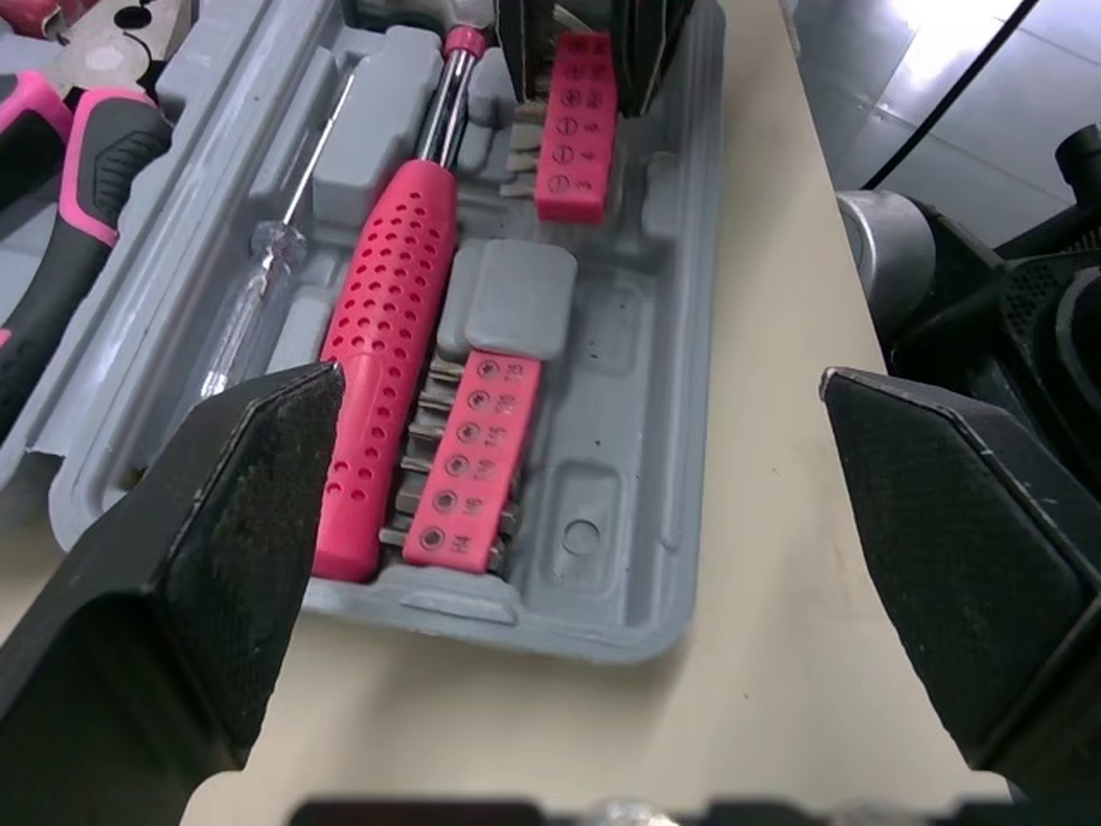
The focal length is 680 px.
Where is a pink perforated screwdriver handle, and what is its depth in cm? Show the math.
Position in the image: (384, 317)
Edge pixels: (323, 356), (416, 379)
Apparent span = sqrt((416 - 323)**2 + (379 - 356)**2) = 96 px
Physical span ~ 2.0 cm
Depth = focal length * physical span / apparent span = 680 * 2.0 / 96 = 14.2 cm
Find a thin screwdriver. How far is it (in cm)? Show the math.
Position in the image: (277, 245)
Edge pixels: (256, 228), (307, 245)
Apparent span = sqrt((307 - 256)**2 + (245 - 228)**2) = 54 px
Physical span ~ 1.3 cm
Depth = focal length * physical span / apparent span = 680 * 1.3 / 54 = 16.4 cm
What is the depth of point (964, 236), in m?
0.32
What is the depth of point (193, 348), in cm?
14.1
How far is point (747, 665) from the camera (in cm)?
12.9
